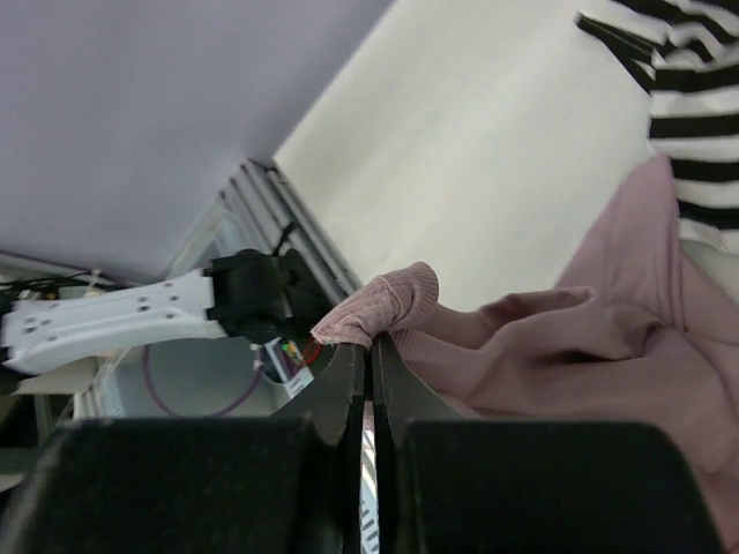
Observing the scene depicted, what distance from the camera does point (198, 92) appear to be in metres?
0.618

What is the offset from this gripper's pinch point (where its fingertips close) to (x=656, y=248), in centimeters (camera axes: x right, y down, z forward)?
(22.8, -4.6, 20.9)

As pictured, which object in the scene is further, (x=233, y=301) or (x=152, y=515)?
(x=233, y=301)

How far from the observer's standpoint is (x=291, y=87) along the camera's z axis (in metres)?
0.681

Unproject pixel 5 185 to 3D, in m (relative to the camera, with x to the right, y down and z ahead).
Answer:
(-0.475, -0.125, 0.575)

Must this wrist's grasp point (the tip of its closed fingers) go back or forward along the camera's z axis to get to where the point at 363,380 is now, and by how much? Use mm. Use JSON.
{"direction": "back", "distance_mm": 46}

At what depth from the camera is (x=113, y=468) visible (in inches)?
1.26

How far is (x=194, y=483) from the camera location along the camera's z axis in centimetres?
3.1

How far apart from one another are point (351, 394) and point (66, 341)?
1.442ft

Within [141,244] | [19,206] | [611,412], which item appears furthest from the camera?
[141,244]

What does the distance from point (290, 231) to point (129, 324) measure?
9.85 inches

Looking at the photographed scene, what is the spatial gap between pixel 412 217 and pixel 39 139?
1.558ft

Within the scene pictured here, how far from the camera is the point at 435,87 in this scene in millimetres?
547

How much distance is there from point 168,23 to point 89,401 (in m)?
0.693

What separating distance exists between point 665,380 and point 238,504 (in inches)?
14.31

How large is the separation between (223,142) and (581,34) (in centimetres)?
50.4

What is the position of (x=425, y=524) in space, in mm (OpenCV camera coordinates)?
(3, 16, 30)

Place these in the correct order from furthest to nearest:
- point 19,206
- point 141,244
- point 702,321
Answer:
point 141,244
point 19,206
point 702,321

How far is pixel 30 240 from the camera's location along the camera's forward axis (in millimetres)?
641

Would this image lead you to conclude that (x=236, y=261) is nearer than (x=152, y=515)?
No

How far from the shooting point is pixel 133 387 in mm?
781

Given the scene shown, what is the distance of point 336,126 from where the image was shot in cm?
63.3

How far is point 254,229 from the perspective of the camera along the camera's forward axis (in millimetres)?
683

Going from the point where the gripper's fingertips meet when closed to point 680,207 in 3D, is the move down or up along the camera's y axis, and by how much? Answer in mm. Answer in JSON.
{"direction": "up", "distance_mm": 80}

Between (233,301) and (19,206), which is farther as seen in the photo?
(19,206)

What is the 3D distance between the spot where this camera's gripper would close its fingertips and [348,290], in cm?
41.9

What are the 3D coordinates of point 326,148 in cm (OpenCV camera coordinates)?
(-6.8, -18.8, 63.6)
